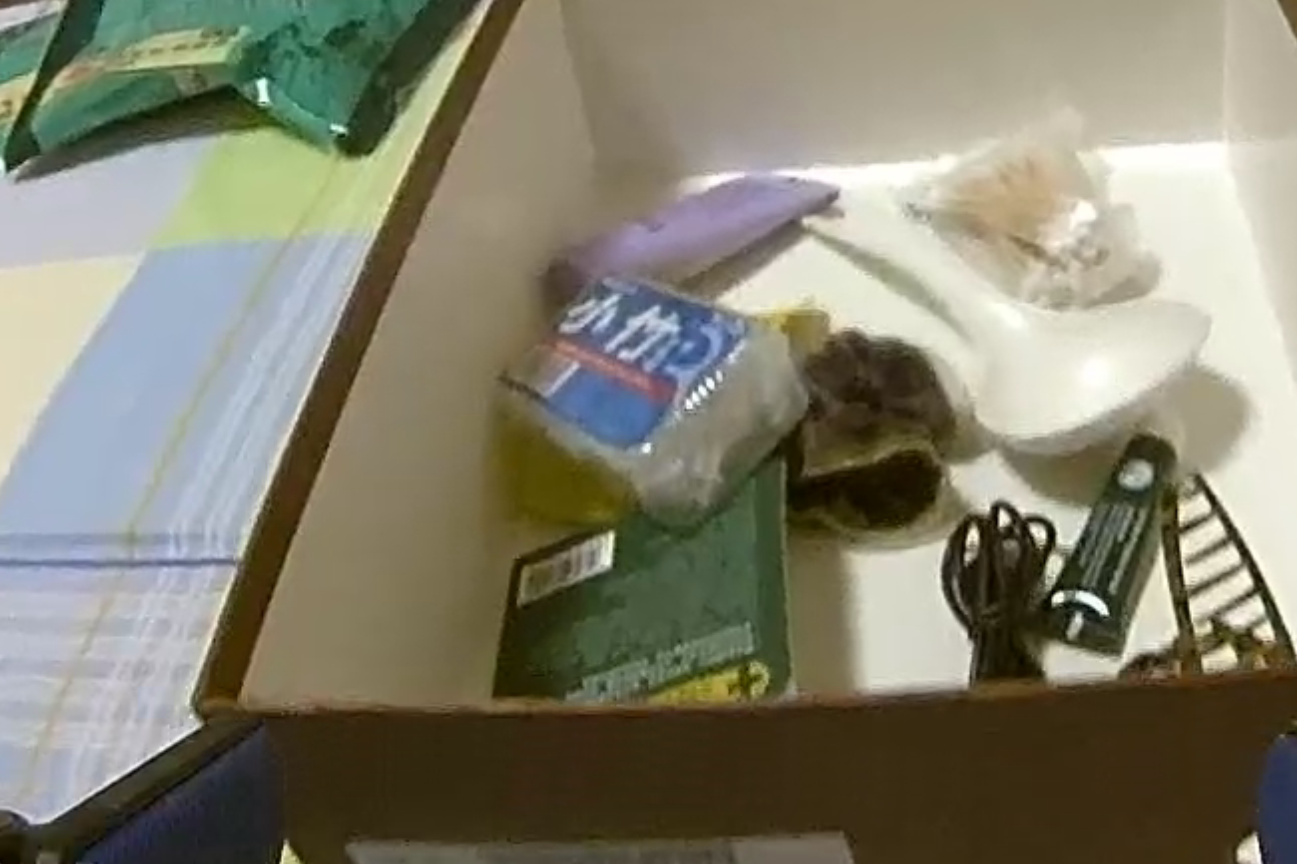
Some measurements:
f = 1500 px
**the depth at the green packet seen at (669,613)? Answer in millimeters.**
Estimated at 373 mm.

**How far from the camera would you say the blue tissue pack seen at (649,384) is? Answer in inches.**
About 15.5 in.

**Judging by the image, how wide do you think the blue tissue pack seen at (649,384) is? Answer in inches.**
Close to 2.2 in.

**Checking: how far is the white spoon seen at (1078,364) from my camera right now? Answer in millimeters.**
The camera is 434 mm from the white spoon seen at (1078,364).

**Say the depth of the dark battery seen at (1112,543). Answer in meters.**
The dark battery seen at (1112,543) sits about 0.391 m away.

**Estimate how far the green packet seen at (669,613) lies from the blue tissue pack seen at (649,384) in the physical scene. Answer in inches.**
I get 2.4 in.

